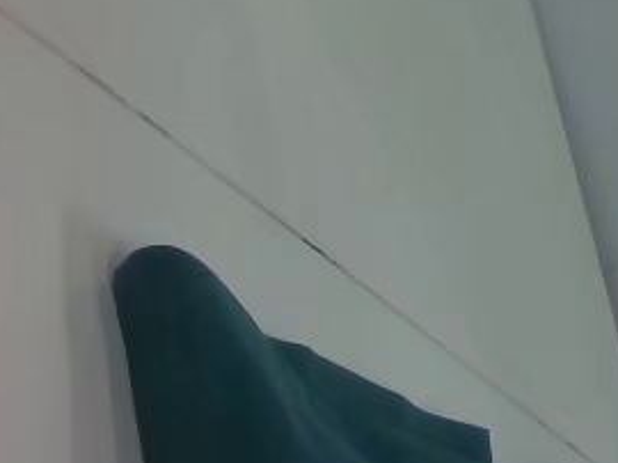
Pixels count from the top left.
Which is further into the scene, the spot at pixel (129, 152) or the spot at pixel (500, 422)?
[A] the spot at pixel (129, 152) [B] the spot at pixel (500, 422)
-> [B] the spot at pixel (500, 422)
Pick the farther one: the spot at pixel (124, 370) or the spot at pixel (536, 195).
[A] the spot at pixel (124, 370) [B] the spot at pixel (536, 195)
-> [B] the spot at pixel (536, 195)
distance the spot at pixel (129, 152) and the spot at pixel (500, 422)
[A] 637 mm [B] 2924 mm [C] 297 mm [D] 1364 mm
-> [C] 297 mm
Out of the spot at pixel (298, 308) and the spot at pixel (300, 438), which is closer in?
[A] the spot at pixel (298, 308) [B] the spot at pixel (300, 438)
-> [B] the spot at pixel (300, 438)
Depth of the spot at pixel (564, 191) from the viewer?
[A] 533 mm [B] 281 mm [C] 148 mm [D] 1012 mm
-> [D] 1012 mm
